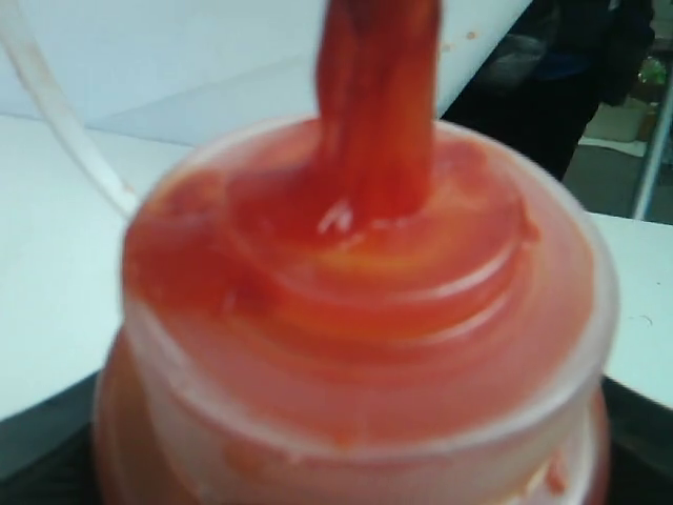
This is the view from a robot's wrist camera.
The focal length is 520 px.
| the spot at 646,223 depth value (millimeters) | 474 |
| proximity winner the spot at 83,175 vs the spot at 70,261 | spot at 70,261 |
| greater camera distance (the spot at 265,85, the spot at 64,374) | spot at 265,85 |
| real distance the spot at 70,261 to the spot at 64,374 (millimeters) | 111 |
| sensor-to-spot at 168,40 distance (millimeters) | 495 |
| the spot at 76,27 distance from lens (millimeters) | 515 |
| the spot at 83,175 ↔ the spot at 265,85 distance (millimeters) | 193 |
